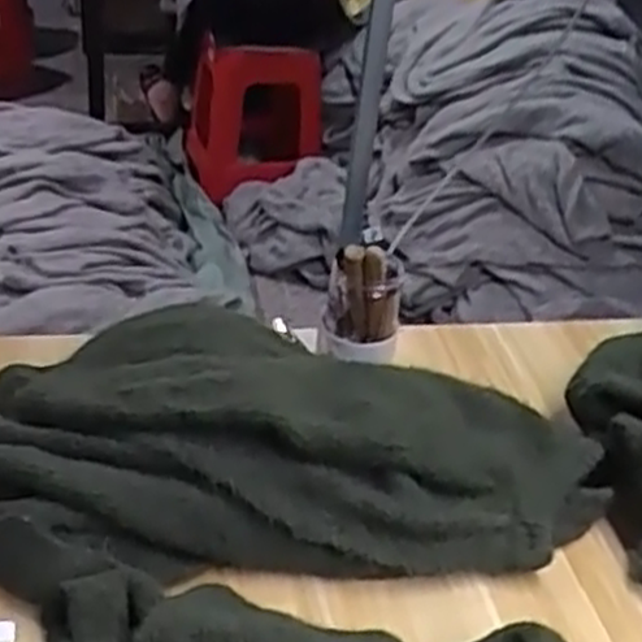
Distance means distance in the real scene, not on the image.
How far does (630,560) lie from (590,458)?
9.3 centimetres

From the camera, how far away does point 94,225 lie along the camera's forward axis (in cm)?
213.8

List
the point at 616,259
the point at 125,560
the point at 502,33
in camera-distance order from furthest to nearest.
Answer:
the point at 502,33 > the point at 616,259 > the point at 125,560

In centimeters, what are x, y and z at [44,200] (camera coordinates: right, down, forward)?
(-62.0, -27.0, 218.7)

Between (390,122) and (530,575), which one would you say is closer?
(530,575)

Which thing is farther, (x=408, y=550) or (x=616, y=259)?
(x=616, y=259)

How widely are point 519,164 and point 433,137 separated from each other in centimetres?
28.0

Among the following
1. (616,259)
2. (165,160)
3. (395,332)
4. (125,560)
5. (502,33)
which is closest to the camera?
(125,560)

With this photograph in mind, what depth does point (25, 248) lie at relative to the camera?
198.9 centimetres

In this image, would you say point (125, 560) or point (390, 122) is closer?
point (125, 560)

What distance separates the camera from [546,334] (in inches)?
44.03

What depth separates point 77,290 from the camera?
200.9cm

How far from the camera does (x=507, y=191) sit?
2.107 metres

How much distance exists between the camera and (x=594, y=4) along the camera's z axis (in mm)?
2232

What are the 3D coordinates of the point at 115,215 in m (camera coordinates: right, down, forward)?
(-0.475, -0.244, 2.255)

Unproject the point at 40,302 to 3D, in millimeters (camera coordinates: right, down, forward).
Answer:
(-560, -38, 1941)

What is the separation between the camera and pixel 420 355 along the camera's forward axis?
3.431 feet

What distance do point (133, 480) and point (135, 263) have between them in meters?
1.384

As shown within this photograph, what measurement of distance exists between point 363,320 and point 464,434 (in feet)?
0.692

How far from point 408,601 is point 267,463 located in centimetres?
16.0

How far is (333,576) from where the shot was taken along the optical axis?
0.779 m

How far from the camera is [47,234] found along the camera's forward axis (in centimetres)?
209.1

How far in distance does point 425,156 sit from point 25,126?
0.942 m
